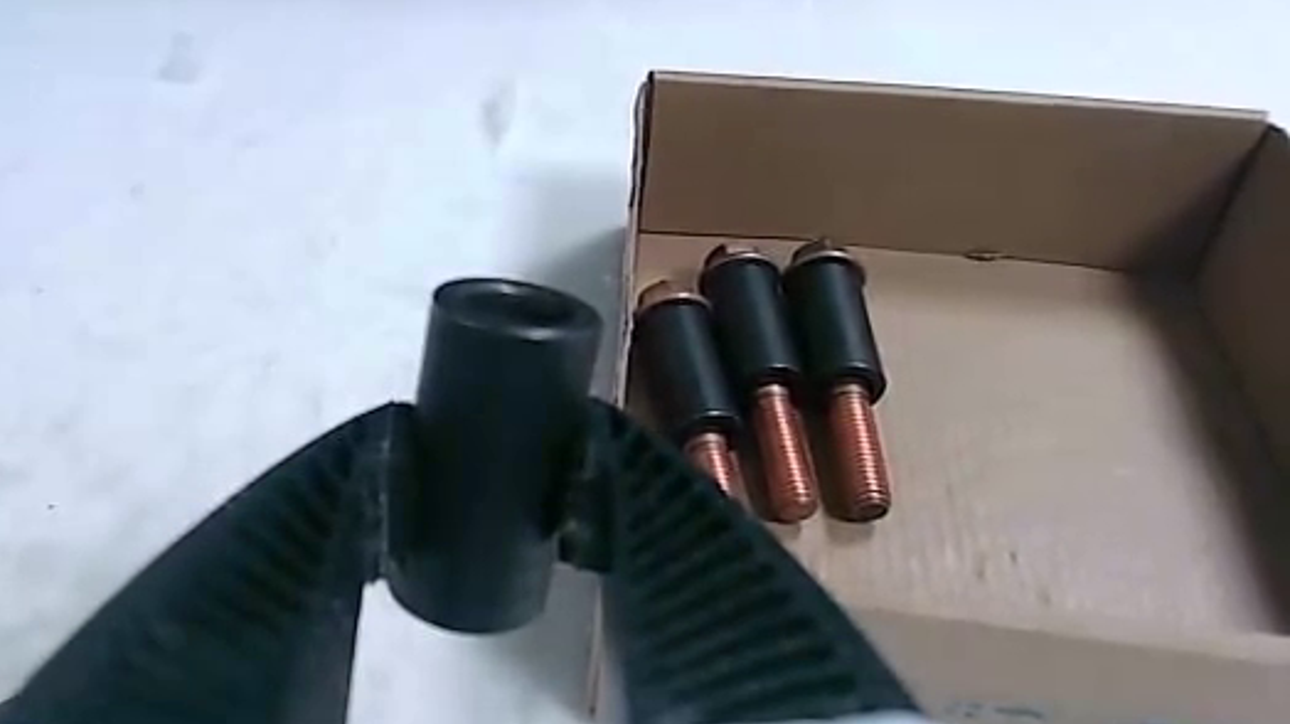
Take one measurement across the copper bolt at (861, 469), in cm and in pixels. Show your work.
Physical size ≈ 3.0 cm
Edges: (844, 384), (871, 519)
Apparent size = √((871 − 844)² + (519 − 384)²) = 138 px
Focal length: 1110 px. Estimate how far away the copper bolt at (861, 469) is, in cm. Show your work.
Distance from the camera = focal length × physical size ÷ apparent size = 1110 × 3.0 ÷ 138 = 24.1 cm
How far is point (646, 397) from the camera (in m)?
0.26
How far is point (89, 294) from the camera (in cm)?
28.6
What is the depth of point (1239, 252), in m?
0.27
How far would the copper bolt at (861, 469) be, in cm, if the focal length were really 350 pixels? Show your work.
Distance from the camera = focal length × physical size ÷ apparent size = 350 × 3.0 ÷ 138 = 7.6 cm
